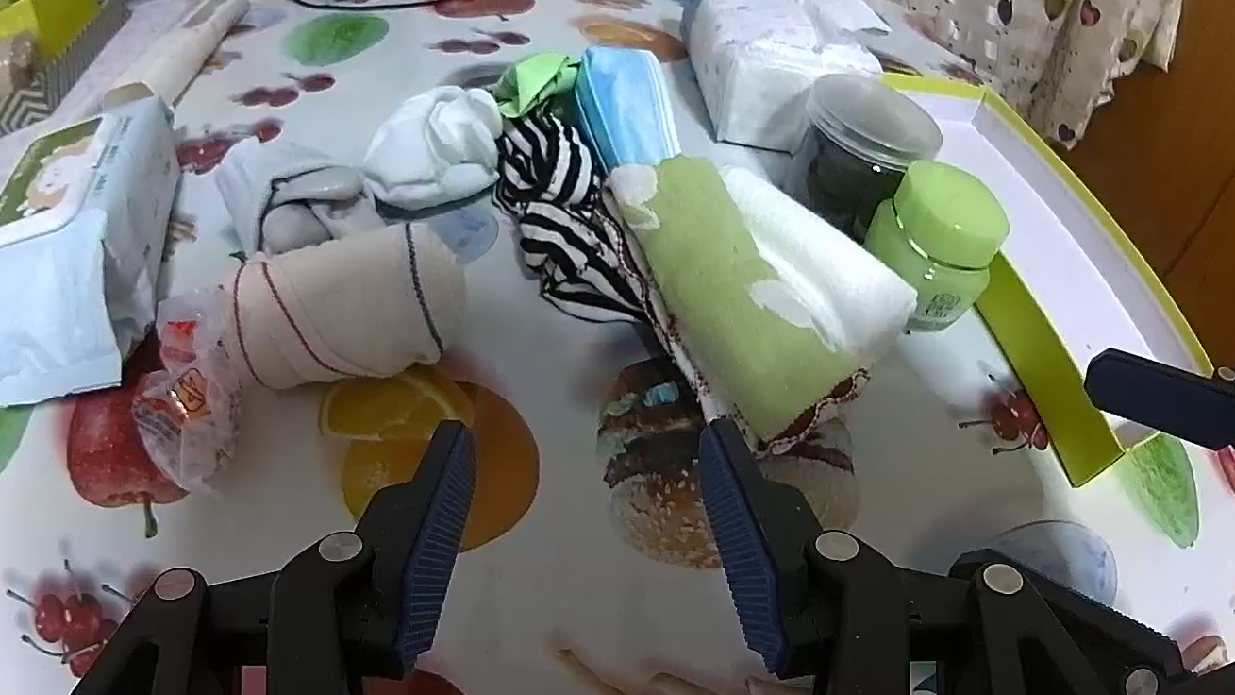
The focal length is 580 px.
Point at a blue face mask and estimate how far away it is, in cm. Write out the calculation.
Pixel: (619, 87)
Edge pixels: (579, 115), (668, 95)
Size in the image = sqrt((668 - 579)^2 + (115 - 95)^2) = 91 px
Physical size ≈ 4.1 cm
Depth = focal length * physical size / size in the image = 580 * 4.1 / 91 = 26.1 cm
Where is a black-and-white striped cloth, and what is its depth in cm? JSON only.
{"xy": [572, 245], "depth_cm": 20.9}
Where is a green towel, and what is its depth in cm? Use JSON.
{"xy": [744, 326], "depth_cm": 17.4}
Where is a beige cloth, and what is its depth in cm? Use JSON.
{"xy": [367, 304], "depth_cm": 16.6}
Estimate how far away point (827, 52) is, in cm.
26.7
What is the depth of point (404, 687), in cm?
12.8
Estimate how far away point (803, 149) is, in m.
0.261
